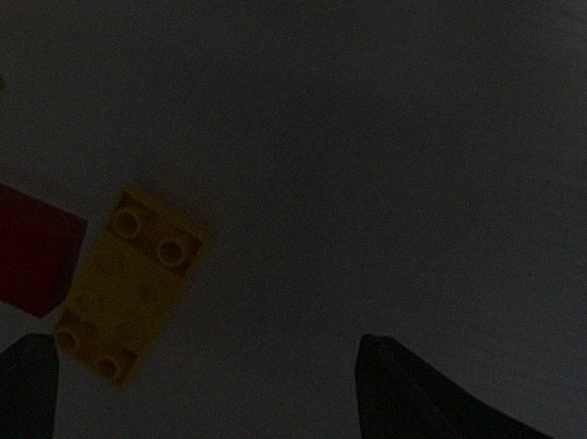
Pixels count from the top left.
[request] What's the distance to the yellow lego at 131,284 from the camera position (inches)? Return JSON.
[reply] {"answer_in": 10.0}
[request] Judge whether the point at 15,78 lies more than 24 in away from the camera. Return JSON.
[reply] {"answer": false}
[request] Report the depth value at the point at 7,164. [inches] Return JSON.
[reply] {"answer_in": 10.8}
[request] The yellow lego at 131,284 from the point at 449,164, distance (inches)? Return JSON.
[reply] {"answer_in": 4.0}
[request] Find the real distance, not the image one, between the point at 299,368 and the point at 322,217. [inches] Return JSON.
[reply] {"answer_in": 2.1}
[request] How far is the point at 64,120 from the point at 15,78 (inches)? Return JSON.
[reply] {"answer_in": 0.8}
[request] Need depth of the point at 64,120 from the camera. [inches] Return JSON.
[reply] {"answer_in": 10.5}
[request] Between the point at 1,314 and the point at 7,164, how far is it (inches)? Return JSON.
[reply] {"answer_in": 2.2}
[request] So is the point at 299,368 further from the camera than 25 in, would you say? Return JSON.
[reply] {"answer": false}
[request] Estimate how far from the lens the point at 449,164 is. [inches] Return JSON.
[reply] {"answer_in": 9.5}
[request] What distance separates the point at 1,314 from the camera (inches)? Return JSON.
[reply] {"answer_in": 11.5}
